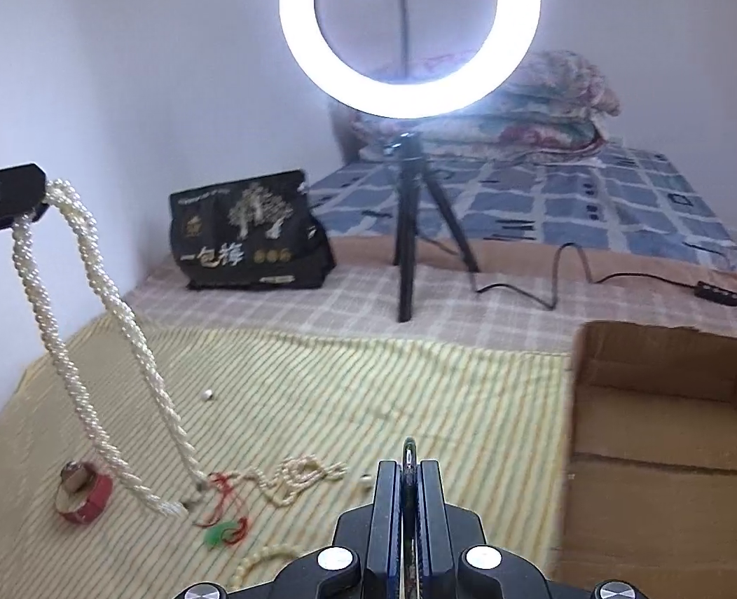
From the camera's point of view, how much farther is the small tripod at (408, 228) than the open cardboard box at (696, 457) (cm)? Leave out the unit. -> 23.0
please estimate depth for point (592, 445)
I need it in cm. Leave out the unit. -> 26.3
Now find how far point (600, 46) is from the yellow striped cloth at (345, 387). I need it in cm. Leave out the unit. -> 149.9
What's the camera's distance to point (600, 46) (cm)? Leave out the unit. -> 116.1
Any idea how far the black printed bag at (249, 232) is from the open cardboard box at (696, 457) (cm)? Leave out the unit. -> 54.9
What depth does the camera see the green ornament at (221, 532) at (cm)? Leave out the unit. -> 25.7
